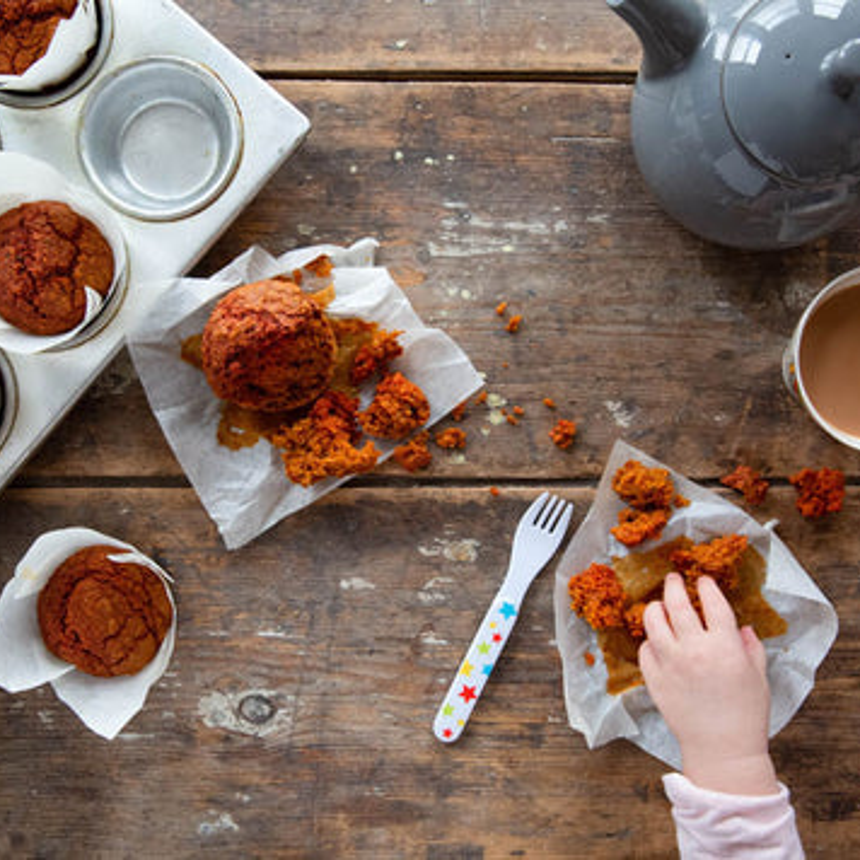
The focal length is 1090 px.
Estimate the distance from the camera to the crumbled muffin at <269, 346>. (Unit: m) Around 0.493 meters
What's the depth to the empty muffin tin cup at <160, 138>? (Unit: m) Around 0.540 meters
please estimate depth for the baked muffin at <42, 266>
(Unit: m) Around 0.487 meters
